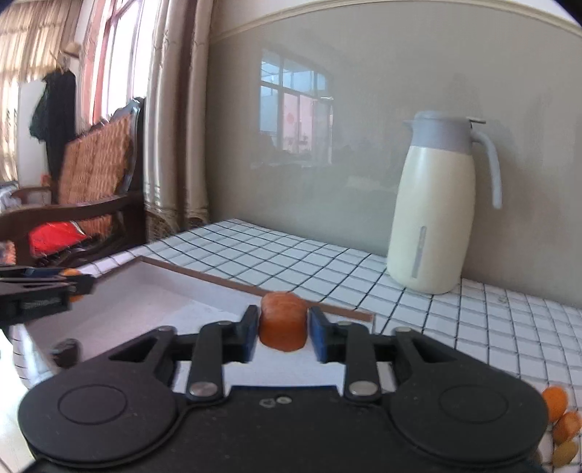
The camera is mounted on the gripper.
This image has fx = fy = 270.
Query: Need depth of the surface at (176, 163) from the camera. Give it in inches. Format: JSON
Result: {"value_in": 26.8}
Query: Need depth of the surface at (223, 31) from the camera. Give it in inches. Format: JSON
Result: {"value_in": 23.6}
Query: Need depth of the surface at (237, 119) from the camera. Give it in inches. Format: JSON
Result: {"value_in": 25.8}
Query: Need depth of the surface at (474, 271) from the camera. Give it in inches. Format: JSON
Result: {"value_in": 16.6}
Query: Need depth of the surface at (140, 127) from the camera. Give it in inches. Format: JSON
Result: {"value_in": 28.4}
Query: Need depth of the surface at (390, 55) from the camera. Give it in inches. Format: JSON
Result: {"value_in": 15.8}
